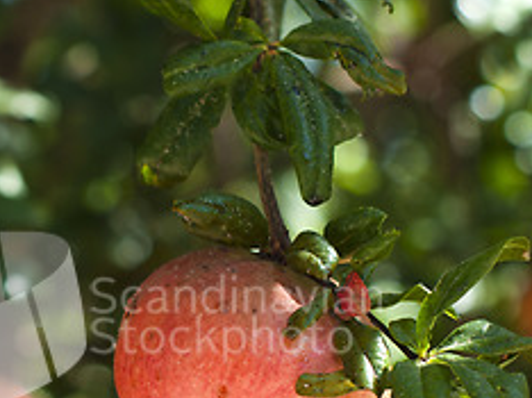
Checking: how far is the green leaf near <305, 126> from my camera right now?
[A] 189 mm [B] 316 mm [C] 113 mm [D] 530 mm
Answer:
[D]
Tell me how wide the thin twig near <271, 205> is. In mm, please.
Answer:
4 mm
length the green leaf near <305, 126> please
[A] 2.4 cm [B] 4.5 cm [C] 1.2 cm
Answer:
[B]
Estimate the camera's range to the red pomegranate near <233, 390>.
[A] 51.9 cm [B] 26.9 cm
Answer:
[A]
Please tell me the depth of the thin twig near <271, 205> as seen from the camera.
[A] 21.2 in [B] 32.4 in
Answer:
[A]
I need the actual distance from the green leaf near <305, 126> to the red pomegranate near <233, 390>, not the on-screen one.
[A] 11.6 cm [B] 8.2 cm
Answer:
[B]
